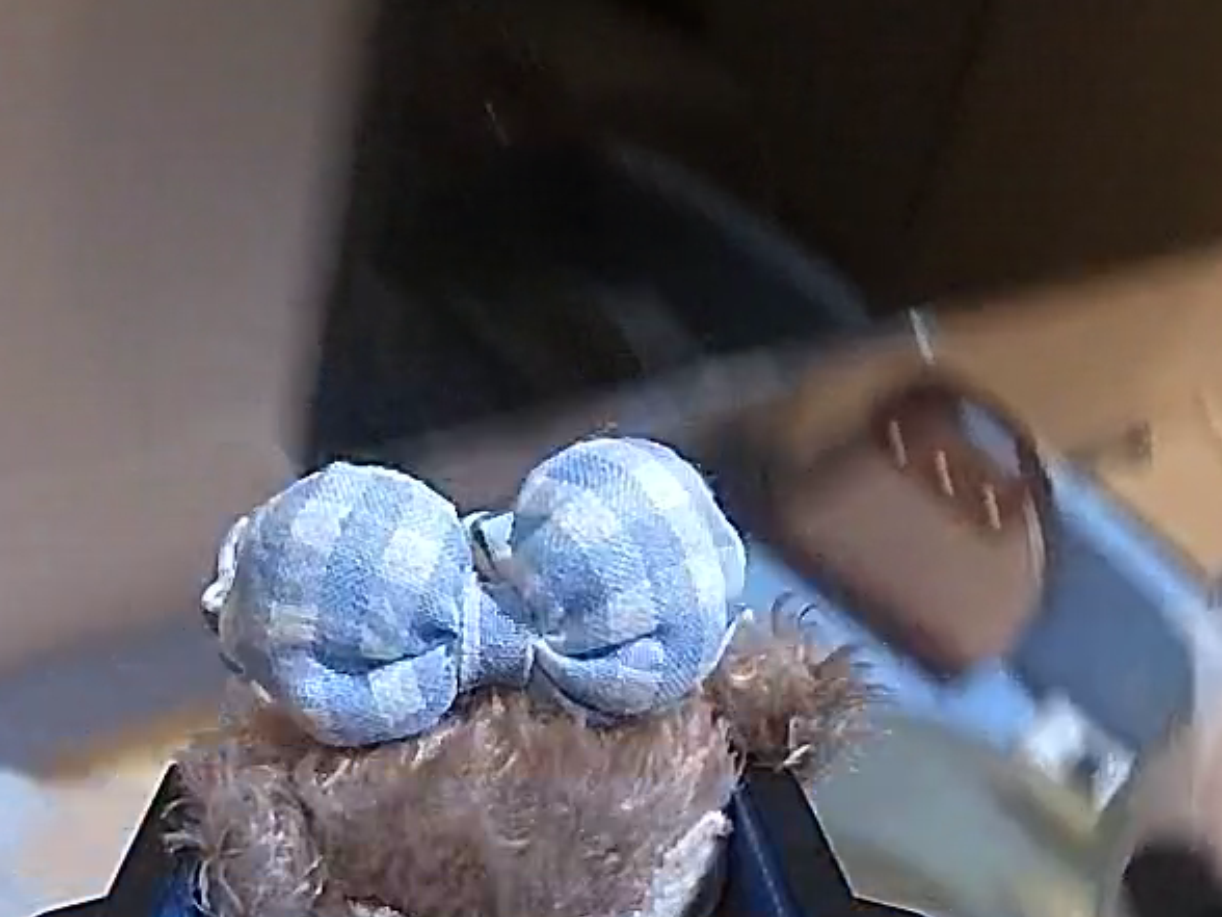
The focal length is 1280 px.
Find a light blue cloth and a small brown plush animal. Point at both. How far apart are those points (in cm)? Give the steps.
Light blue cloth: pixel (362, 595), depth: about 10.3 cm
Small brown plush animal: pixel (456, 811), depth: about 10.5 cm
Difference in the image plane: about 2.0 cm
Depth difference = 10.5 - 10.3 = 0.2 cm
Straight-line distance = sqrt(difference in the image plane^2 + depth difference^2) = sqrt(2.0^2 + 0.2^2) = 2.0 cm
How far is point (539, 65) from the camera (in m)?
0.221
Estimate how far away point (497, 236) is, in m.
0.243
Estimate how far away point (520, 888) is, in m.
0.105
